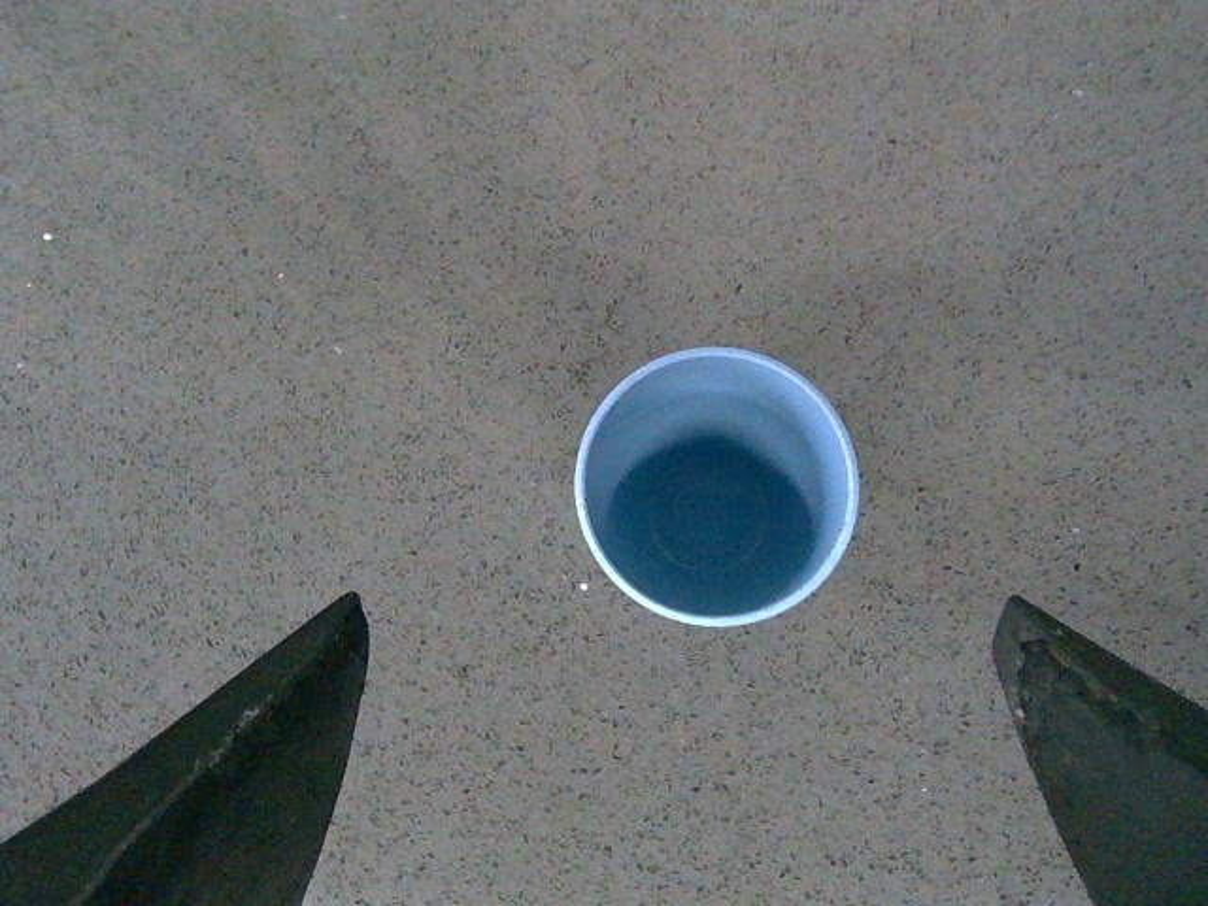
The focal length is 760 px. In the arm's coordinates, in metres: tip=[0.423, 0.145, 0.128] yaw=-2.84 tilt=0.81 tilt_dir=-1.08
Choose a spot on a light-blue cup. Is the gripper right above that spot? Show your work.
Light-blue cup: at (714, 470)
Going straight down, the gripper lands at: (713, 656)
Offset right in the picture ~ 0.002 m
Offset up in the picture ~ 0.074 m
Picture right, in the arm's axes = (cos(yaw), sin(yaw)) = (cos(-2.84), sin(-2.84)) = (-0.955, -0.297)
Picture up, in the arm's axes = (-sin(yaw), cos(yaw)) = (0.297, -0.955)
Move = offset right * picture right + offset up * picture up = 0.002 * (-0.955, -0.297) + 0.074 * (0.297, -0.955) = (0.020, -0.071) m
Goal = tip + move = (0.423, 0.145) + (0.020, -0.071) = (0.443, 0.074) m
Length of the move = sqrt(0.020**2 + (-0.071)**2) = 0.074 m
Lined up (within 0.02 m)? 0.074 >= 0.02, so no
